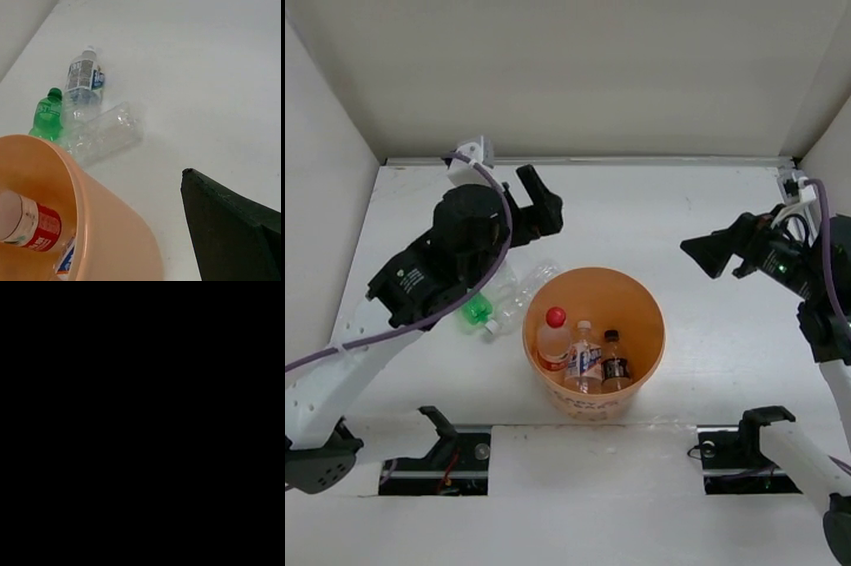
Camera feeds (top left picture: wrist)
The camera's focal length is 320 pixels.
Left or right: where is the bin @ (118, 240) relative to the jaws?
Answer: right
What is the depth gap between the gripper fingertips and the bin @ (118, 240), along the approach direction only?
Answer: 1.7 inches
